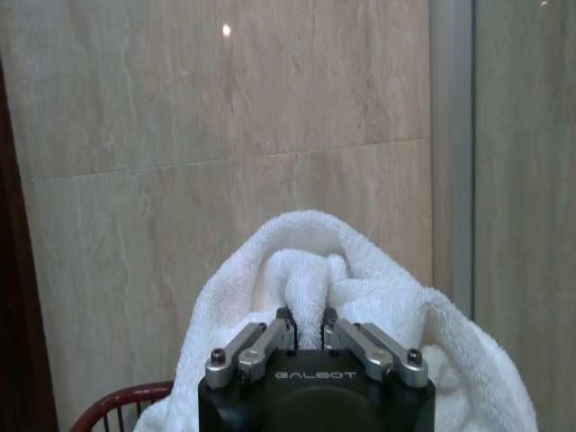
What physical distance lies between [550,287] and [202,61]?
1.693ft

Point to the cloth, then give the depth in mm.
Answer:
(360, 288), 195 mm

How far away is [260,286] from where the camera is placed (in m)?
0.212

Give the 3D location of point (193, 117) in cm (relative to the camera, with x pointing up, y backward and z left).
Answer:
(8.9, -35.0, 11.9)

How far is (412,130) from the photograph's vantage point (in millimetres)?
369

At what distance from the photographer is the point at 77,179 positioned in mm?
346

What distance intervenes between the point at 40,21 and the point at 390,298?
42.9cm

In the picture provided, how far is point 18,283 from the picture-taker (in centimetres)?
33.4

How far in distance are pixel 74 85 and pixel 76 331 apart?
0.225 m

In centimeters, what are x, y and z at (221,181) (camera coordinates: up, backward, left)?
(3.3, -35.8, 8.7)

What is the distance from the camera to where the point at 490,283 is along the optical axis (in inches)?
15.60

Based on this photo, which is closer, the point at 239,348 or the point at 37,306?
the point at 239,348

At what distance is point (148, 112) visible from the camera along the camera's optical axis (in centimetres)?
34.6

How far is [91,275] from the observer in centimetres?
35.6

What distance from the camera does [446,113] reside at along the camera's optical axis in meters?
0.338

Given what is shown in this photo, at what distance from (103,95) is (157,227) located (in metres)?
0.131

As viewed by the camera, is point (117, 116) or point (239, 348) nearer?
point (239, 348)

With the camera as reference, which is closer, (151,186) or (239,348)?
(239,348)
